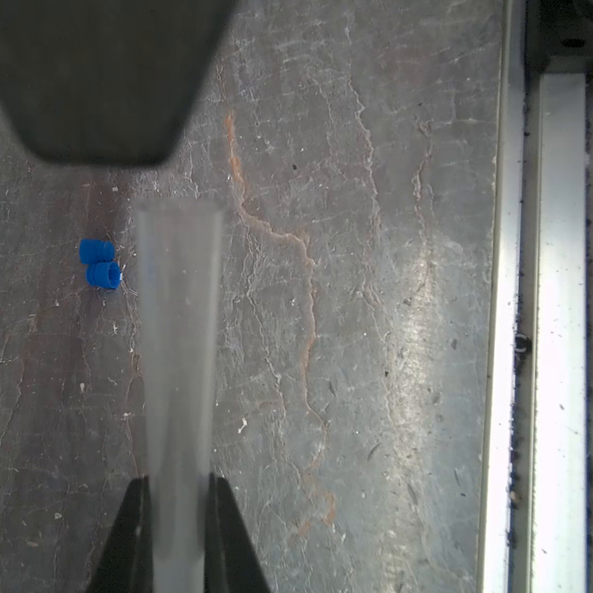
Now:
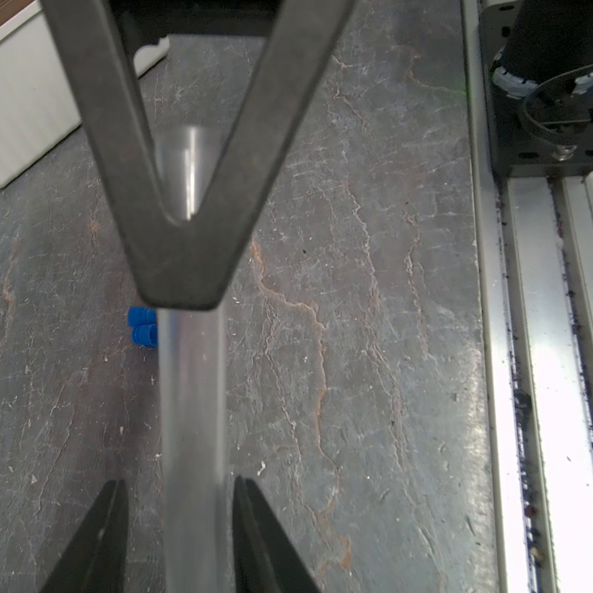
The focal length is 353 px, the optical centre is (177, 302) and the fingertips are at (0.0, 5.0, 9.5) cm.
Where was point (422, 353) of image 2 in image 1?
[423, 295]
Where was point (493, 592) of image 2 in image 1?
[472, 540]
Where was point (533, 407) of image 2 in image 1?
[533, 353]
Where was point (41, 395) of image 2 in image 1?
out of view
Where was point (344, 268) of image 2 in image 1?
[341, 190]
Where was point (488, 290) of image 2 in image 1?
[502, 219]
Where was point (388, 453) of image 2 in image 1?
[380, 406]
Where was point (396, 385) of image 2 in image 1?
[392, 332]
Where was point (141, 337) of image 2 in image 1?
[98, 277]
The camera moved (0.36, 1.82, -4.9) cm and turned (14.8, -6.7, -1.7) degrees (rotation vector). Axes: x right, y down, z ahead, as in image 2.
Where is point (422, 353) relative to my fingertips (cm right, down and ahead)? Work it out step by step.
Match in image 1: (423, 295)
Lens distortion: small
With the camera's turn undone = (423, 295) rotated by (-14.8, 6.7, 1.7) degrees = (499, 401)
Shift in x = 499 - 422 = 77 px
Pixels from centre = 499 - 177 = 322 px
Depth = (focal length * move right - pixels from centre * move ahead) / shift = (353 * 0.36 - 322 * (-4.9)) / 77 = (127.08 - (-1577.8)) / 77 = 1704.88 / 77 = 22.1 cm
Right of the camera = (x - centre x) * depth / focal length = (422 - 177) * 22.1 / 353 = 15.3 cm
Down from the camera = (y - centre y) * depth / focal length = (353 - 302) * 22.1 / 353 = 3.2 cm
Offset = (right, down, depth) - fingertips = (15.3, 3.2, 22.1) - (0.0, 5.0, 9.5) = (15.3, -1.8, 12.6) cm
Between the fingers? no
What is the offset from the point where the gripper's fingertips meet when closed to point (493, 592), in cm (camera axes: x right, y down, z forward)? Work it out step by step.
Match in image 1: (472, 540)
Lens distortion: small
With the camera's turn undone = (472, 540) rotated by (-14.8, 6.7, 1.7) degrees = (643, 773)
Shift in y = 773 - 592 = 181 px
Pixels from centre = 773 - 302 = 471 px
Depth = (focal length * move down - pixels from centre * move ahead) / shift = (353 * 1.82 - 471 * (-4.9)) / 181 = (642.46 - (-2307.9)) / 181 = 2950.36 / 181 = 16.3 cm
Right of the camera: about 14.6 cm
Down from the camera: about 12.6 cm
Offset = (right, down, depth) - fingertips = (14.6, 12.6, 16.3) - (0.0, 5.0, 9.5) = (14.6, 7.6, 6.8) cm
Between the fingers? no
